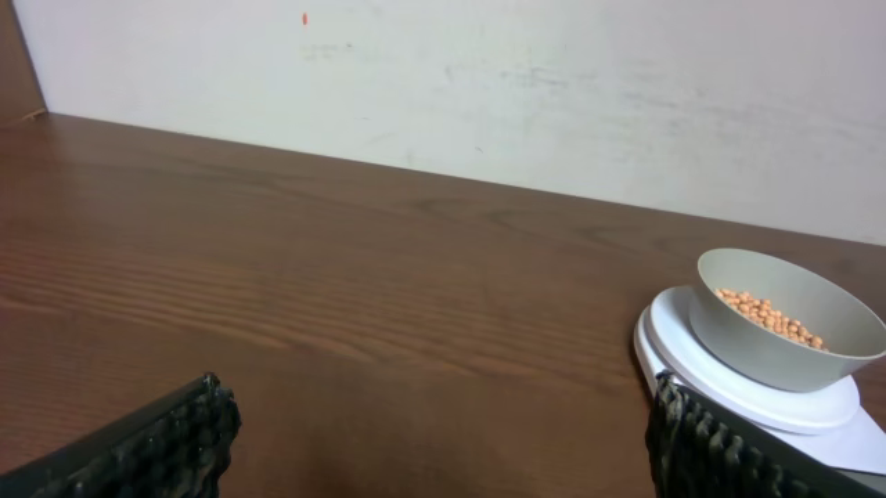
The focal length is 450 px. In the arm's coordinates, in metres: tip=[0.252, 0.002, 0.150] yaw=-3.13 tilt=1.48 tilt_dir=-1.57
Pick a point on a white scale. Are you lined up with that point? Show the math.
White scale: at (820, 421)
Spot straight below the gripper: below the picture
Offset right in the picture: about 0.259 m
Offset up in the picture: about 0.122 m
Picture right, in the arm's axes = (cos(yaw), sin(yaw)) = (cos(-3.13), sin(-3.13)) = (-1.000, -0.012)
Picture up, in the arm's axes = (-sin(yaw), cos(yaw)) = (0.012, -1.000)
Move = offset right * picture right + offset up * picture up = 0.259 * (-1.000, -0.012) + 0.122 * (0.012, -1.000) = (-0.258, -0.125) m
Target = tip + move = (0.252, 0.002) + (-0.258, -0.125) = (-0.006, -0.123) m
Distance to move = sqrt((-0.258)^2 + (-0.125)^2) = 0.287 m
Lined up (within 0.02 m)? 0.287 >= 0.02, so no
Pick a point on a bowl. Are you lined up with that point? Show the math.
Bowl: at (782, 364)
Spot straight below the gripper: below the picture
Offset right in the picture: about 0.222 m
Offset up in the picture: about 0.133 m
Picture right, in the arm's axes = (cos(yaw), sin(yaw)) = (cos(-3.13), sin(-3.13)) = (-1.000, -0.012)
Picture up, in the arm's axes = (-sin(yaw), cos(yaw)) = (0.012, -1.000)
Move = offset right * picture right + offset up * picture up = 0.222 * (-1.000, -0.012) + 0.133 * (0.012, -1.000) = (-0.220, -0.136) m
Target = tip + move = (0.252, 0.002) + (-0.220, -0.136) = (0.032, -0.134) m
Distance to move = sqrt((-0.220)^2 + (-0.136)^2) = 0.259 m
Lined up (within 0.02 m)? 0.259 >= 0.02, so no
